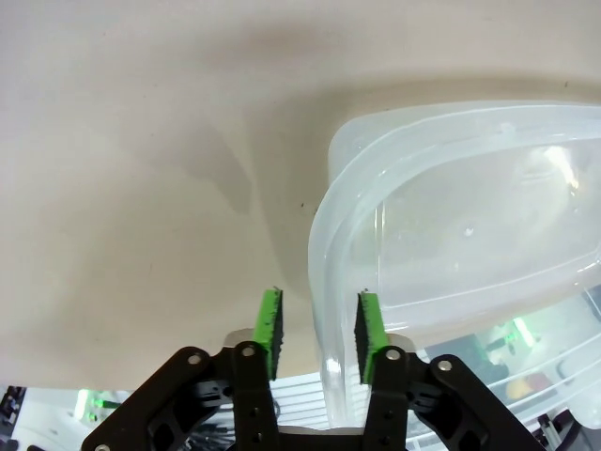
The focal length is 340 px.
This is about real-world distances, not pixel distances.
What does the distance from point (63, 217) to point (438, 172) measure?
22.4 cm

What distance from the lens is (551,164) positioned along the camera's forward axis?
185 mm

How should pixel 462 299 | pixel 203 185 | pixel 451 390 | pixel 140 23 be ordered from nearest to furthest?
pixel 451 390 < pixel 140 23 < pixel 203 185 < pixel 462 299

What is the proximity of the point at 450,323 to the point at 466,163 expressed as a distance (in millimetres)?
135

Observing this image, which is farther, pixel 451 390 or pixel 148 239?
pixel 148 239

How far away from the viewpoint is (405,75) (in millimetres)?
152

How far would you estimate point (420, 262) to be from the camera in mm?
214

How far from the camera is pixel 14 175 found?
15.3 cm

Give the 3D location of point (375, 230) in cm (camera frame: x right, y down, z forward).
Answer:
(4.4, 0.0, 19.7)

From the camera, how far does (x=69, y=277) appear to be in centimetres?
19.5

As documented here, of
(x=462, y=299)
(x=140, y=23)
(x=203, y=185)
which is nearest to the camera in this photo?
(x=140, y=23)

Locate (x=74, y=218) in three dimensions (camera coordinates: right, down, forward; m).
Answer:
(-0.136, -0.007, 0.174)

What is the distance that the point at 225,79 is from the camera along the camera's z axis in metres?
0.146

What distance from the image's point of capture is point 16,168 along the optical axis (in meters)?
0.152

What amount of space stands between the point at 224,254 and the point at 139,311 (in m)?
0.082

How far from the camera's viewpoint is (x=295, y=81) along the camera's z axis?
5.91 inches

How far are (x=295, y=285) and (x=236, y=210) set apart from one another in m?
0.064

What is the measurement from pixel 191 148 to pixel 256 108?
1.53 inches

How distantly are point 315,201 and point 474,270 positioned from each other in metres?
0.132

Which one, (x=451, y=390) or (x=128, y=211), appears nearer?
(x=451, y=390)

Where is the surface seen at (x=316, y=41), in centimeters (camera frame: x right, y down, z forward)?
(0.8, -8.7, 14.1)

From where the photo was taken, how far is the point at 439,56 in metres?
0.147

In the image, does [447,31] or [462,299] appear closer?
[447,31]
